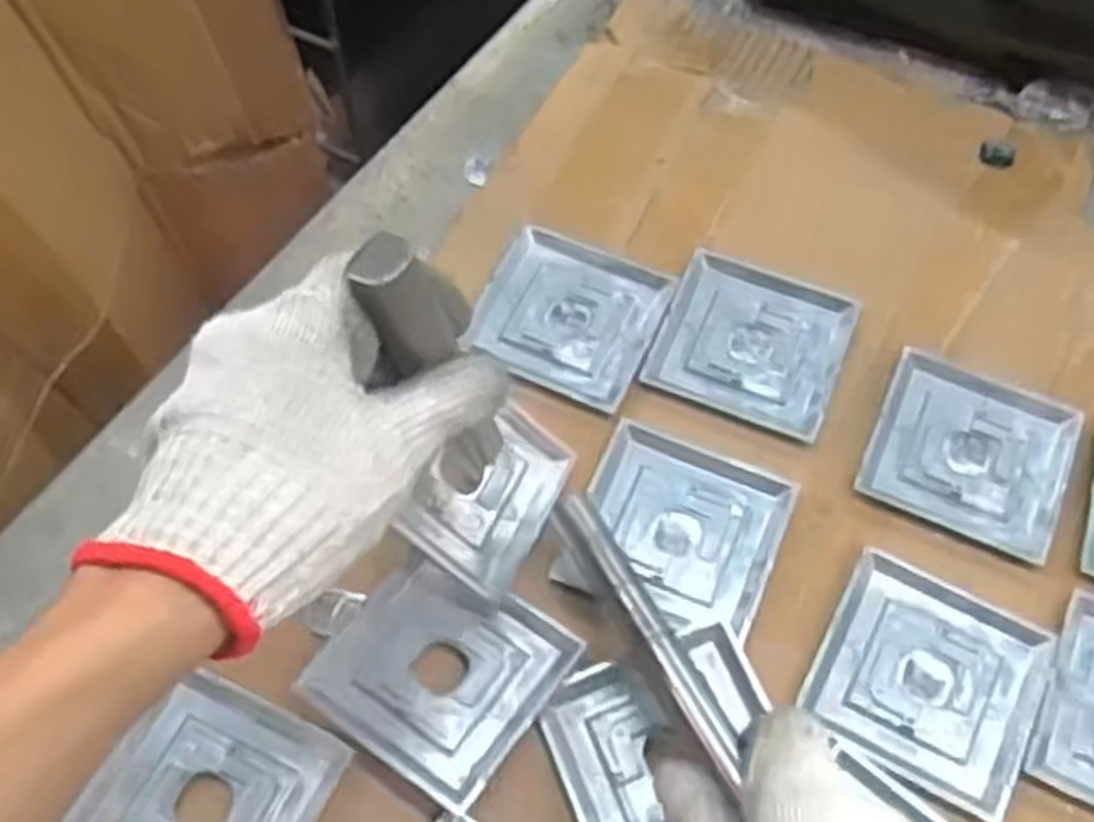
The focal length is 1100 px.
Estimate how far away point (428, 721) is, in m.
0.460
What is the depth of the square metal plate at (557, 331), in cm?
56.6
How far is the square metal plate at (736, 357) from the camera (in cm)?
55.9
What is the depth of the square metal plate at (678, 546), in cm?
50.4
